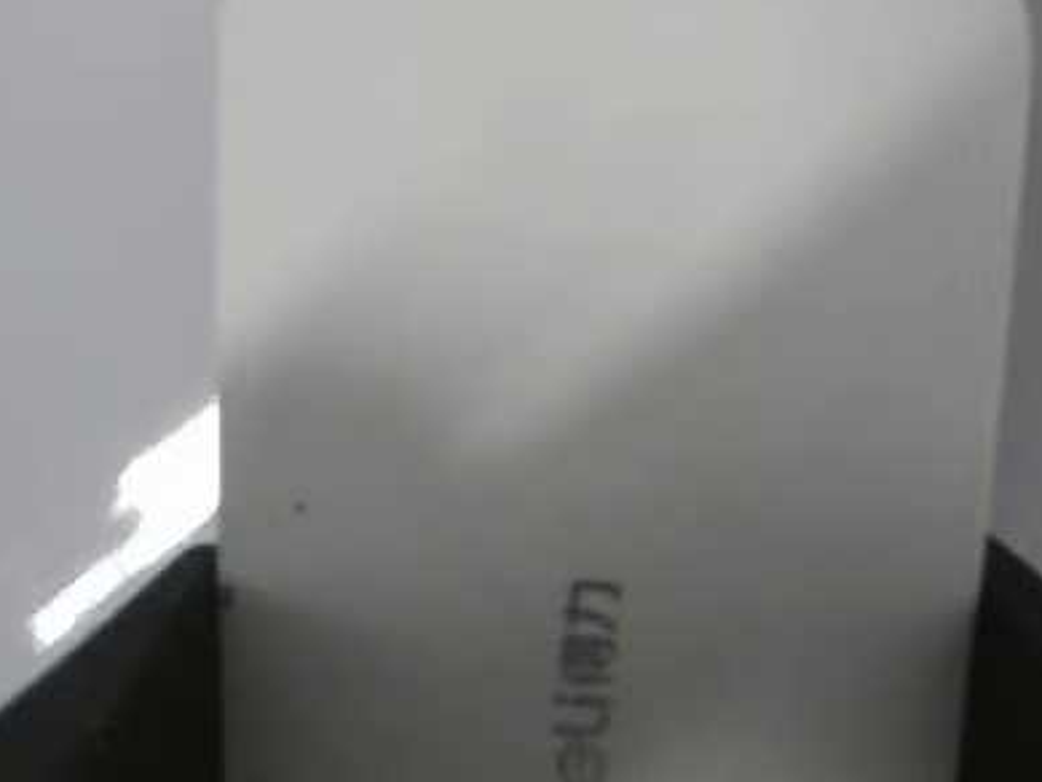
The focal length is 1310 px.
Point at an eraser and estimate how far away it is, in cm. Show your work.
Location: (604, 290)
Edges: (226, 441), (995, 441)
Apparent size = 995 - 226 = 769 px
Physical size ≈ 5.9 cm
Distance from the camera = focal length × physical size / apparent size = 1310 × 5.9 / 769 = 10.1 cm
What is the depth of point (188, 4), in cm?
14.6
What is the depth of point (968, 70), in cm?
9.6
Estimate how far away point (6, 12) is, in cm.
14.8
